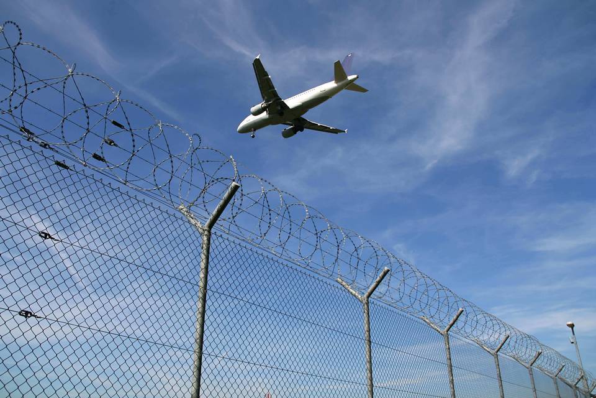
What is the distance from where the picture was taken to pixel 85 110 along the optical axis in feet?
13.9

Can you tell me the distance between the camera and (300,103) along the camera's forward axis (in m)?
22.3

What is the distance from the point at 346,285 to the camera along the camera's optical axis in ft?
22.5

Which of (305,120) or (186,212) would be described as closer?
(186,212)

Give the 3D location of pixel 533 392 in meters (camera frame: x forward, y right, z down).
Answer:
(12.85, 6.41, 5.26)

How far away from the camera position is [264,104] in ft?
66.8

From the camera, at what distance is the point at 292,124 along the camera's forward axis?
23547 mm

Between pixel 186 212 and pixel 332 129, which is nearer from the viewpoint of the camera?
pixel 186 212

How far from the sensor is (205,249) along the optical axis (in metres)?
4.59

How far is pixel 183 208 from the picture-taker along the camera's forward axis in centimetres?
476

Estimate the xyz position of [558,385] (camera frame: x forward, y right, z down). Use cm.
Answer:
(1557, 858, 614)

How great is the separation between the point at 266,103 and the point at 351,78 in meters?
5.20

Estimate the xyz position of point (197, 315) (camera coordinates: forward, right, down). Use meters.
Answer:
(4.30, -0.91, 1.06)

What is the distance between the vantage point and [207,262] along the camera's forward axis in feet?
14.9

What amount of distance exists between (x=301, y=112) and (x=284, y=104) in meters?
1.87

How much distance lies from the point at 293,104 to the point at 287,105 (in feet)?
3.38

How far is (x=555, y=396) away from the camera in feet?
49.2

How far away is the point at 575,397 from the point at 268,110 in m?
16.7

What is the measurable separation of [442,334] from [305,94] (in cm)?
1604

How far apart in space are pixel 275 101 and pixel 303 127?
369 cm
